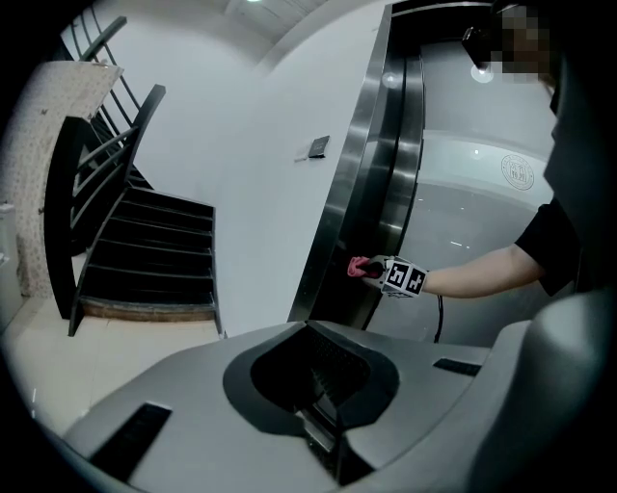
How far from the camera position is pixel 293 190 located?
567 mm

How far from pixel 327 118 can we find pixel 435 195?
0.496 meters

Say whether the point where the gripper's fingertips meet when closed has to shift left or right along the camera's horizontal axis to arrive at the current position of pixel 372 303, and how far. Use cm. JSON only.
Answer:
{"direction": "right", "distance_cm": 21.8}

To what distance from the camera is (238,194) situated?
3.324 feet

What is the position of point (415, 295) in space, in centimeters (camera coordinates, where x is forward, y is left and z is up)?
(26.8, -24.0, -11.6)

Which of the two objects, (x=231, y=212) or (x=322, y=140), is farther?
(x=231, y=212)

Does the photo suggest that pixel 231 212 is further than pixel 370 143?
Yes

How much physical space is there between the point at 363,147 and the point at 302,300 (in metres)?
0.453

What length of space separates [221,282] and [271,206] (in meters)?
0.835

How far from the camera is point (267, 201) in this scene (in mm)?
702

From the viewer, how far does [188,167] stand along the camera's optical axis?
1947mm

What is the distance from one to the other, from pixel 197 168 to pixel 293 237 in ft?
9.175

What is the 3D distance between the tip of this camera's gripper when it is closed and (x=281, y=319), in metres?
0.481

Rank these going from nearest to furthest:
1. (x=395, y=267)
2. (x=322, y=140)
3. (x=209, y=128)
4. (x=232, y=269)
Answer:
(x=395, y=267), (x=322, y=140), (x=232, y=269), (x=209, y=128)

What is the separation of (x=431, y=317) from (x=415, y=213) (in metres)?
0.334

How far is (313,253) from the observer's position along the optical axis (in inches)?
15.49

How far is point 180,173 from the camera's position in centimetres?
189.9

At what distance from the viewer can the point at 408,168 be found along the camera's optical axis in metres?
0.431

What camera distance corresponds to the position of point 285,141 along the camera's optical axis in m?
0.672

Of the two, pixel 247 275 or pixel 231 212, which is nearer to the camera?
pixel 247 275

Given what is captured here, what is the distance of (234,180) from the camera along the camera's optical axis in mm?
1129

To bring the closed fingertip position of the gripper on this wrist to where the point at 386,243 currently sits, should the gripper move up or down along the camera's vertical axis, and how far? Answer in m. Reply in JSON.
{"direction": "up", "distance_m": 0.052}

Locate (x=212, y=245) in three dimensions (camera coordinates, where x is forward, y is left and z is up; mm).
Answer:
(1399, 1017, -24)

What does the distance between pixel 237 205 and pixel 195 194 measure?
2000 mm

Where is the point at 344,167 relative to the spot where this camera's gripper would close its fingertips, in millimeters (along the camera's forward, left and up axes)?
(245, -91, 256)

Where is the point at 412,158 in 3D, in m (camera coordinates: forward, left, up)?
(0.421, -0.384, 0.311)

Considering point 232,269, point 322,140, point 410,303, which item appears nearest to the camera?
point 410,303
